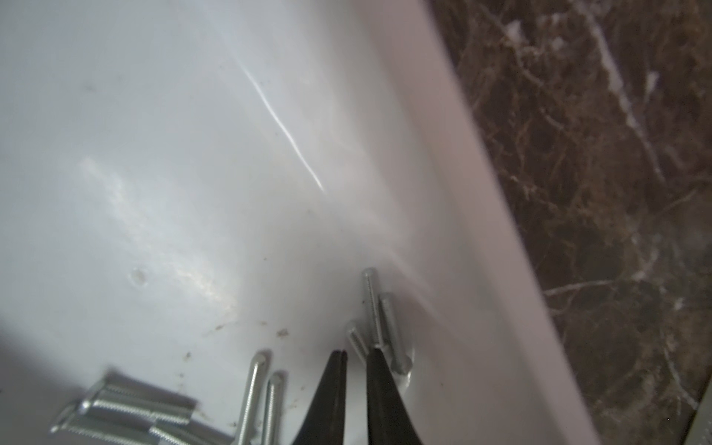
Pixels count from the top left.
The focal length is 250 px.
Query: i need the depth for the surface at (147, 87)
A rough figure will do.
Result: 71 mm
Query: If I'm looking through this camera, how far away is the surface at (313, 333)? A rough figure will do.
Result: 99 mm
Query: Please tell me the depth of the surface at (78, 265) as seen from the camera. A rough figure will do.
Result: 78 mm
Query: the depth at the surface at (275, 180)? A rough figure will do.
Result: 83 mm
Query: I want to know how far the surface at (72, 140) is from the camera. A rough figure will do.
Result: 70 mm
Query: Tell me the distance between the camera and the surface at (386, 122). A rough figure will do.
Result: 88 mm
